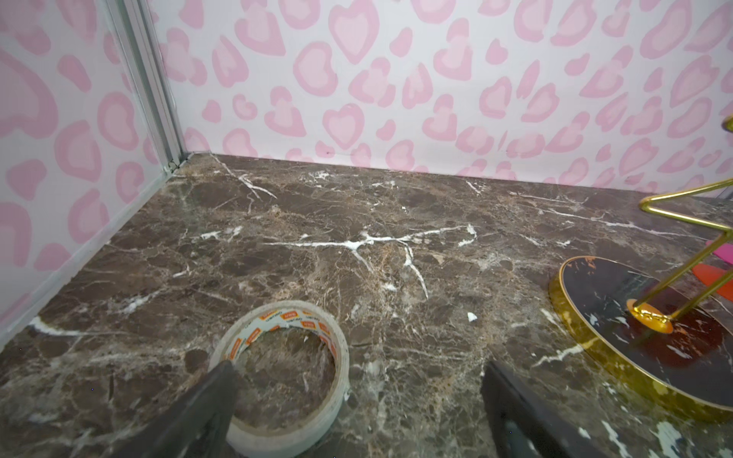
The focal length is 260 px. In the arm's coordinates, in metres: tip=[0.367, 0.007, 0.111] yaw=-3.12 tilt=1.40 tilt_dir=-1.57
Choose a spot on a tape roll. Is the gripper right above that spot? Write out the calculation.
Tape roll: at (286, 442)
Going straight down, the gripper lands: below the picture
Gap right in the picture ≈ -0.029 m
Gap up in the picture ≈ 0.005 m
Picture right, in the arm's axes = (cos(yaw), sin(yaw)) = (cos(-3.12), sin(-3.12)) = (-1.000, -0.022)
Picture up, in the arm's axes = (-sin(yaw), cos(yaw)) = (0.022, -1.000)
Move = gap right × picture right + gap up × picture up = -0.029 × (-1.000, -0.022) + 0.005 × (0.022, -1.000) = (0.029, -0.004) m
Goal = tip + move = (0.367, 0.007) + (0.029, -0.004) = (0.396, 0.003) m
Length of the move = √(0.029² + (-0.004)²) = 0.029 m
Lined up (within 0.02 m)? 0.029 ≥ 0.02, so no
